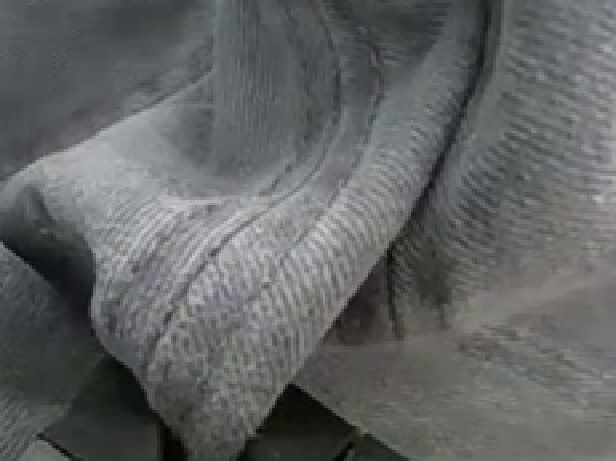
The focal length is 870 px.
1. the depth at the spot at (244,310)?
~3.3in
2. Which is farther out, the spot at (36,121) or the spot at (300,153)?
the spot at (36,121)
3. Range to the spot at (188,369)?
~3.2in
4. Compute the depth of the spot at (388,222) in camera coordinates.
~3.6in
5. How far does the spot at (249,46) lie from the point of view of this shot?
~4.2in
